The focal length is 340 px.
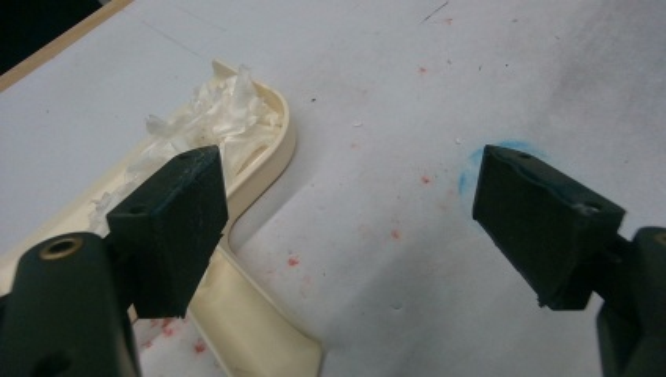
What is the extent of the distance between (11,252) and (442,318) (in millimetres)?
236

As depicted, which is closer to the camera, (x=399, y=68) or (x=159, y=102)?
(x=399, y=68)

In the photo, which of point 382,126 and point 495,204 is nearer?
point 495,204

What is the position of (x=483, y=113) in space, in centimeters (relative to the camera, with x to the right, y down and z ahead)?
(7.2, -3.6, 16.4)

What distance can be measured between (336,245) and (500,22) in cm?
15.8

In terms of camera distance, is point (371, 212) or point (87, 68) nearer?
point (371, 212)

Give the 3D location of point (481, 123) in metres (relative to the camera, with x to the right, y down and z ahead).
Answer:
(0.070, -0.031, 0.161)

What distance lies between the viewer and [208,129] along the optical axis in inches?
6.62

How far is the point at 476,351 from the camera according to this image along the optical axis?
0.375 ft

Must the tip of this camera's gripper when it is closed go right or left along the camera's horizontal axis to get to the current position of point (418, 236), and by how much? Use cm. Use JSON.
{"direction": "right", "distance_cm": 3.0}

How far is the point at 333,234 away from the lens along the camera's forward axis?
0.150 meters

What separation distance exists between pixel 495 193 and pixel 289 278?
0.089 meters

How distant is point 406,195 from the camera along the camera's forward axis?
151 mm

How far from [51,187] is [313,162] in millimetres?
178

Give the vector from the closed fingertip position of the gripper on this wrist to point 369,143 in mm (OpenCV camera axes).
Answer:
(14, -18, 64)

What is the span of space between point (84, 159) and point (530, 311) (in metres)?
0.264

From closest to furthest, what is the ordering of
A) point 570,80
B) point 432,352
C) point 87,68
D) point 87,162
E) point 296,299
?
point 432,352 → point 296,299 → point 570,80 → point 87,162 → point 87,68

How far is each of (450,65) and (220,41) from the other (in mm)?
171

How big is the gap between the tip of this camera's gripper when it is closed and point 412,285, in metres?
0.054

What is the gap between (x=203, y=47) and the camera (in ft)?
0.851

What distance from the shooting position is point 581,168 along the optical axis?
0.451 feet

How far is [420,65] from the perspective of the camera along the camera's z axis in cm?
19.1

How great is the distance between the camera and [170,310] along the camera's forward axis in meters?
0.074

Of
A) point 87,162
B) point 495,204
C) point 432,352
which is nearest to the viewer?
point 495,204

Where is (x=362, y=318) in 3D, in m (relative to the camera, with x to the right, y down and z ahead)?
(0.011, 0.049, 0.129)

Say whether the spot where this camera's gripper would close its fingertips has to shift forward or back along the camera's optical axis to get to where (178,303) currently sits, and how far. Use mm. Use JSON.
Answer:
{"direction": "back", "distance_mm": 33}

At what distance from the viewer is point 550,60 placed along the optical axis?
0.170 metres
